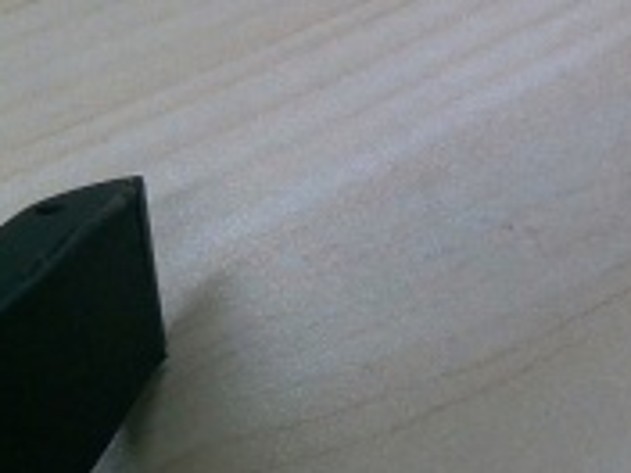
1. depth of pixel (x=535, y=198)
I'd say 10.2 centimeters.
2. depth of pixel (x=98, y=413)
I'd say 8.2 centimeters.
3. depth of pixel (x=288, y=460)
I'd say 9.6 centimeters.
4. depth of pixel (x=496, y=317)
I'd say 9.7 centimeters.
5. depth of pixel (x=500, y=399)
I'd say 9.3 centimeters.
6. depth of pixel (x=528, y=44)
I'd say 11.1 centimeters.
